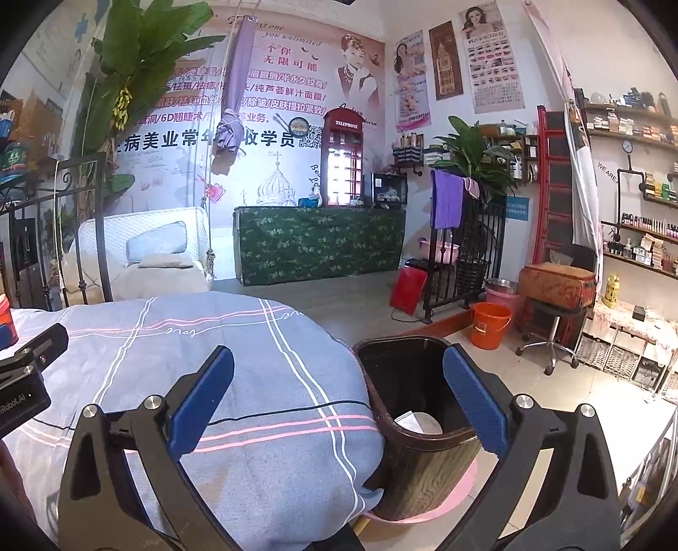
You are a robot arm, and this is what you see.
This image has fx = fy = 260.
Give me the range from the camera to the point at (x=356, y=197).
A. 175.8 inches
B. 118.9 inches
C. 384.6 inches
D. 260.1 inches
B. 118.9 inches
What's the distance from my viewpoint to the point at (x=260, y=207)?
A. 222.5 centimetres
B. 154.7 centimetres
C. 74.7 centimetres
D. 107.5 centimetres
A. 222.5 centimetres
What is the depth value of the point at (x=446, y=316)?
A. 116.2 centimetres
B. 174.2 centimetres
B. 174.2 centimetres
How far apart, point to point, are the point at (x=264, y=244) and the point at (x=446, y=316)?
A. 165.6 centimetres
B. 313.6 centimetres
A. 165.6 centimetres
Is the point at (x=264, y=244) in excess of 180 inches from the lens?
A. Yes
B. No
B. No
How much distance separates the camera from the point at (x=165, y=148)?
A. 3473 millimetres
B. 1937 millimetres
B. 1937 millimetres
